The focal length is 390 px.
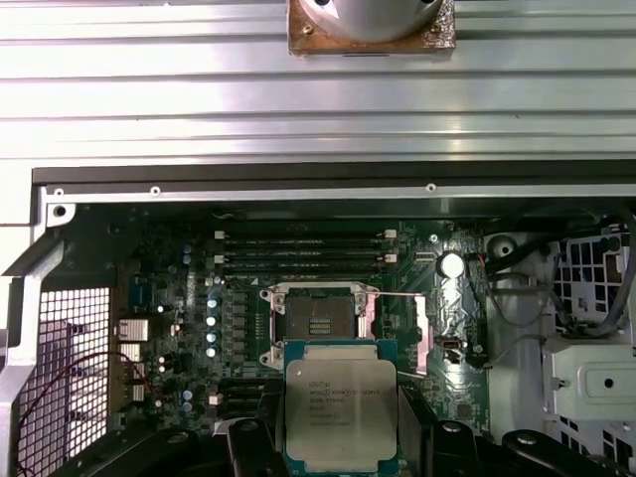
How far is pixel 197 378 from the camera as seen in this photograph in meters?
0.335

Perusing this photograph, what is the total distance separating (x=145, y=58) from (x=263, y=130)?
0.137 m

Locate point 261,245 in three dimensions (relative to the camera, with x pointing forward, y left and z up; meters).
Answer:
(0.342, 0.049, -0.002)

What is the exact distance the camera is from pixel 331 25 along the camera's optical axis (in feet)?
1.162

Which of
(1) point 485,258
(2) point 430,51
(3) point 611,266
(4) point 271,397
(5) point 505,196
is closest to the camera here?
(4) point 271,397

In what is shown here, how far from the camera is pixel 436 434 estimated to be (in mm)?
104

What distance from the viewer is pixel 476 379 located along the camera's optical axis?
0.332 meters

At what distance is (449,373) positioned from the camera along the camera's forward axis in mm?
332

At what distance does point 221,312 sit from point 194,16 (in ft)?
0.931

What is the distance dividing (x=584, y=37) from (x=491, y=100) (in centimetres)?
10.9

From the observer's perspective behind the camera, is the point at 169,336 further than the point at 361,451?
Yes

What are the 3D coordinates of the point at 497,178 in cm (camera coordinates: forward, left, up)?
(19.4, -8.9, 3.2)

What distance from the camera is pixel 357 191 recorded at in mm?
195

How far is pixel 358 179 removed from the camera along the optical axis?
0.639 ft

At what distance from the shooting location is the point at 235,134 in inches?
14.45

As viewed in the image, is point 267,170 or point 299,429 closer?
point 299,429

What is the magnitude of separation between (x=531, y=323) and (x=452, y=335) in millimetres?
75

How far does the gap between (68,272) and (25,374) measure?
0.066 m

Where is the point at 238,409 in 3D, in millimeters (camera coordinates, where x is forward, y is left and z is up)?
(328, 68, -140)

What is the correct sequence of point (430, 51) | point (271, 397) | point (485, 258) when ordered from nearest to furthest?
point (271, 397)
point (485, 258)
point (430, 51)

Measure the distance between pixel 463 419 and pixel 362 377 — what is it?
22.7 cm

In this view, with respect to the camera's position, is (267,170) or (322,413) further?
(267,170)

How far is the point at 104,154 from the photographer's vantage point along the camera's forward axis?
1.206 ft
